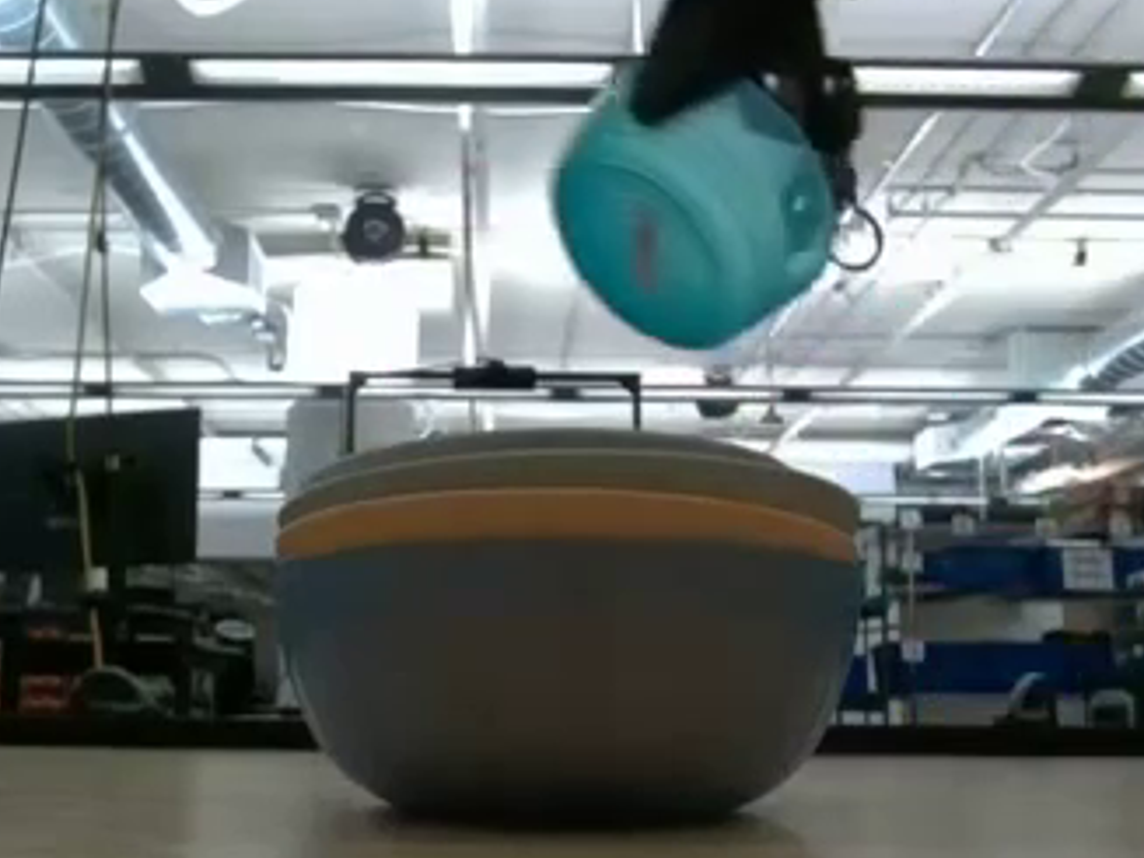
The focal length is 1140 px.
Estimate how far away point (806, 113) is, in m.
0.50
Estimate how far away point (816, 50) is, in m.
0.43
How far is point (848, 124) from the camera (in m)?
0.48
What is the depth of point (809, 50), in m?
0.43
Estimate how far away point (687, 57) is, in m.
0.41
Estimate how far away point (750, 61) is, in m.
0.42
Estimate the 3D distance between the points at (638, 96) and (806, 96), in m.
0.11
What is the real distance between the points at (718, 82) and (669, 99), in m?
0.02
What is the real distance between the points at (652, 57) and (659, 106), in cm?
2.0
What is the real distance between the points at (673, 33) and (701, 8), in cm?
1.3
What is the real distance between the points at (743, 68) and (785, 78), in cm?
6.6
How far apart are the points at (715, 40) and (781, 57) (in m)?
0.04
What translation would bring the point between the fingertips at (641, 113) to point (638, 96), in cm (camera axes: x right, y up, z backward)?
-0.2, 0.5, 0.2
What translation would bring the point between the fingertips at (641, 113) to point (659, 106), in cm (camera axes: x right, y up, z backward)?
0.6, 0.0, 0.6
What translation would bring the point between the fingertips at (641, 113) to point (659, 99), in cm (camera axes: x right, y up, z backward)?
0.5, 0.2, 0.7
